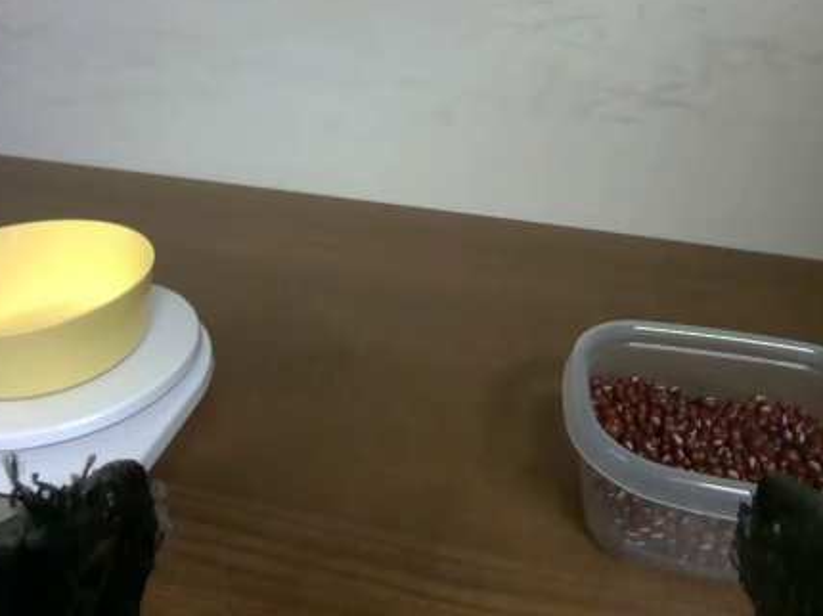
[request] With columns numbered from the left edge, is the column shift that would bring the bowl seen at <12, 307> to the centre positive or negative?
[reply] positive
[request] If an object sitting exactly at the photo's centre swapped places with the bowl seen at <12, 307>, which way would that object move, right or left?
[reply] left
